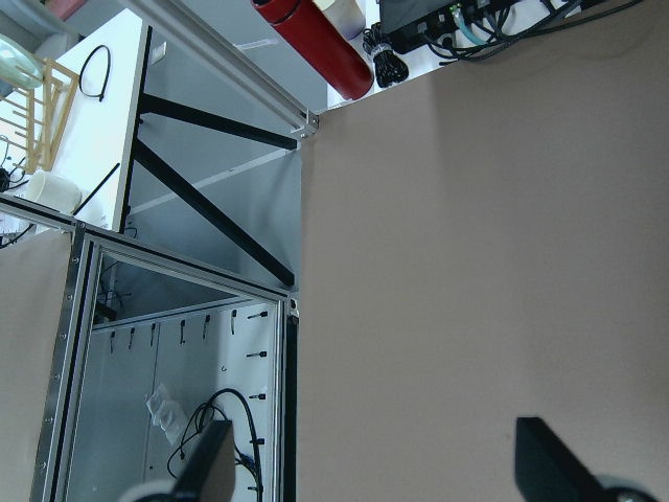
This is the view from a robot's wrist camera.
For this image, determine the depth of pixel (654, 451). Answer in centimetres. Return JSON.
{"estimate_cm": 42.9}
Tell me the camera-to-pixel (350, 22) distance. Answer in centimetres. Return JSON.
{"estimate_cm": 79.8}
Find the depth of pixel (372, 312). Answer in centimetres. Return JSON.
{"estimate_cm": 63.4}
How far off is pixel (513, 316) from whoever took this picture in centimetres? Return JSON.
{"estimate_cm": 53.5}
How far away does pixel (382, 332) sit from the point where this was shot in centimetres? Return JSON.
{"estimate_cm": 62.0}
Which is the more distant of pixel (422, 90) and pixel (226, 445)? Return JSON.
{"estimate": "pixel (422, 90)"}
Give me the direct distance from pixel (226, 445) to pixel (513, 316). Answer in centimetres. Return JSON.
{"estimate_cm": 46.3}
